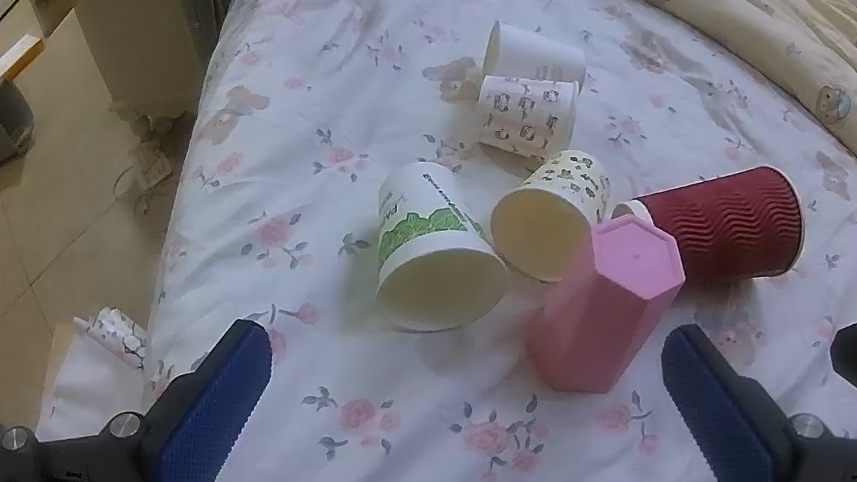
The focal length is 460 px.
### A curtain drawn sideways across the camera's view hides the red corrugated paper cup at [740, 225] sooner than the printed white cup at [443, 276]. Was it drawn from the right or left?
right

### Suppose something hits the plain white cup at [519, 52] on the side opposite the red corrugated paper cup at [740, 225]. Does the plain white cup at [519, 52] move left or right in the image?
right

